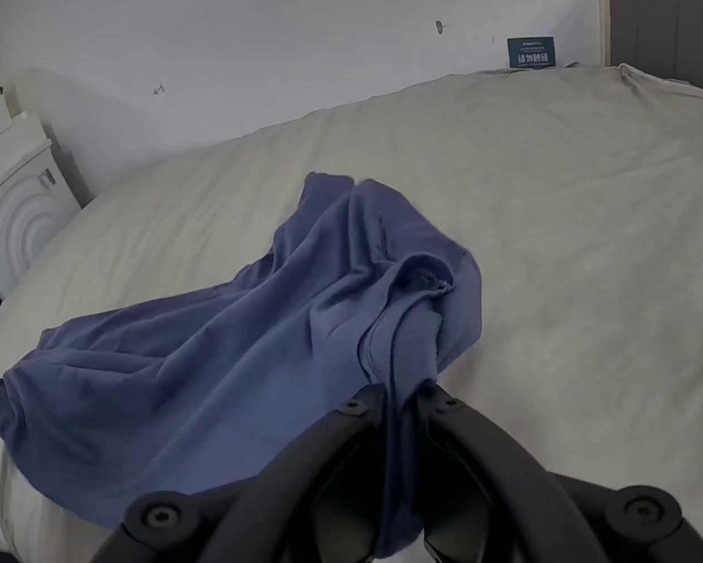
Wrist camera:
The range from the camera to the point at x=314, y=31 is 77.7 cm.
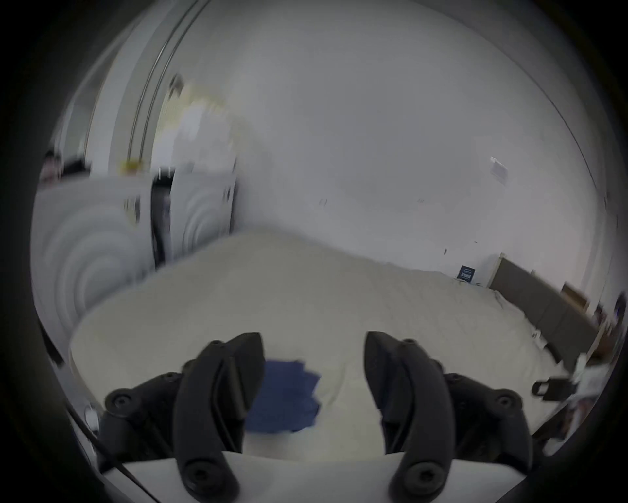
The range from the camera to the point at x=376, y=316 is 60.6 cm.
